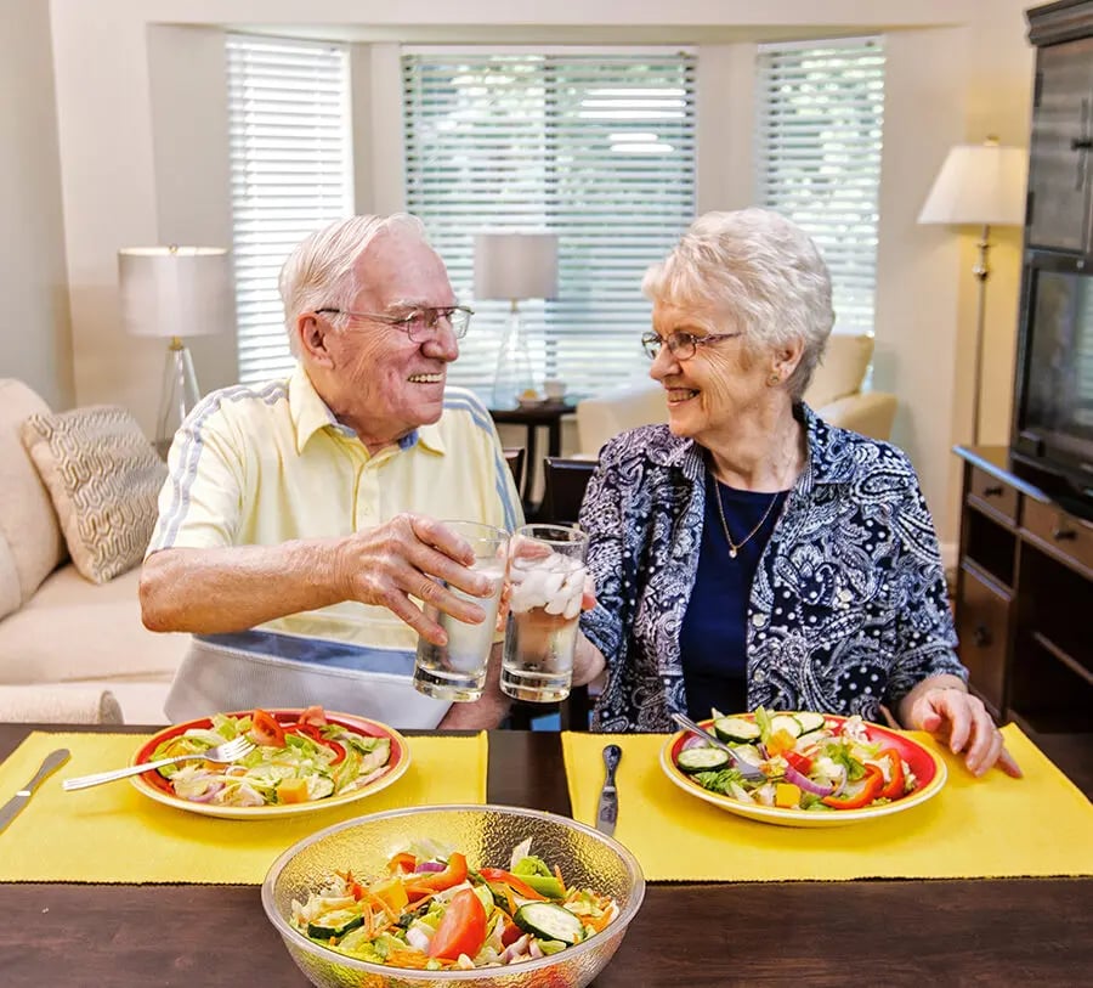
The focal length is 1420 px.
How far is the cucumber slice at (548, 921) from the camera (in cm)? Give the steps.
Edges: (513, 915), (583, 934)
Actual size across the view ~ 5.6 cm
Size in the image = sqrt((583 - 513)**2 + (934 - 915)**2) = 73 px
Distance from the camera = focal length * actual size / size in the image = 1420 * 5.6 / 73 = 108.9 cm
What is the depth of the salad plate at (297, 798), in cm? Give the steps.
Edges: (133, 782), (410, 751)
Actual size across the view ~ 29.2 cm
Size in the image = sqrt((410 - 133)**2 + (782 - 751)**2) = 279 px
Distance from the camera = focal length * actual size / size in the image = 1420 * 29.2 / 279 = 148.6 cm
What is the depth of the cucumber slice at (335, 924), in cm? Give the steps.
Edges: (307, 930), (364, 922)
Actual size across the view ~ 4.5 cm
Size in the image = sqrt((364 - 307)**2 + (930 - 922)**2) = 58 px
Distance from the camera = focal length * actual size / size in the image = 1420 * 4.5 / 58 = 110.2 cm
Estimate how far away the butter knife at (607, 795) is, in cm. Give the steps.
Edges: (613, 744), (605, 834)
Actual size across the view ~ 9.3 cm
Size in the image = sqrt((613 - 605)**2 + (834 - 744)**2) = 90 px
Distance from the camera = focal length * actual size / size in the image = 1420 * 9.3 / 90 = 146.7 cm
